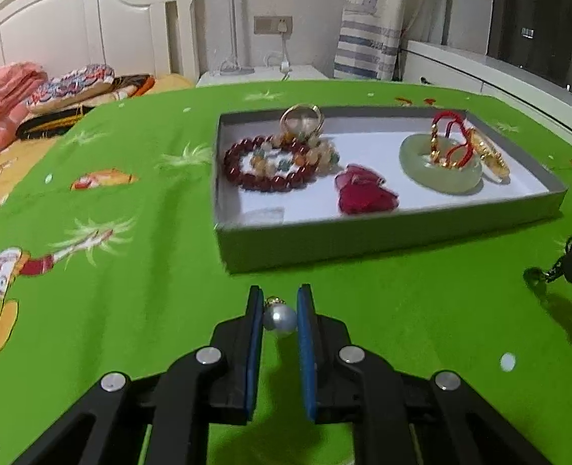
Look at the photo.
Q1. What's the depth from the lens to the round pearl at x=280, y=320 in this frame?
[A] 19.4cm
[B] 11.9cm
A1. [B]

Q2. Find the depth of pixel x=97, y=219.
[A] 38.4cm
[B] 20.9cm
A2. [B]

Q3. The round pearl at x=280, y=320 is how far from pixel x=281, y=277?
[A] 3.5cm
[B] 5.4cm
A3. [B]

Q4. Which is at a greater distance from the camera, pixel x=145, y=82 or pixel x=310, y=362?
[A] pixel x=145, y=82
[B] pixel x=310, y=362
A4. [A]

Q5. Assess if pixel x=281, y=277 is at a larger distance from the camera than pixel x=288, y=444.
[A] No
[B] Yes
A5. [B]

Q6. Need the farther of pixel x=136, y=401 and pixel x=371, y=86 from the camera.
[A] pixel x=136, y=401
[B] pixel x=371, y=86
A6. [B]

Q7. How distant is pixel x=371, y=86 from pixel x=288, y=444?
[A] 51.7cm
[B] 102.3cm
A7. [A]

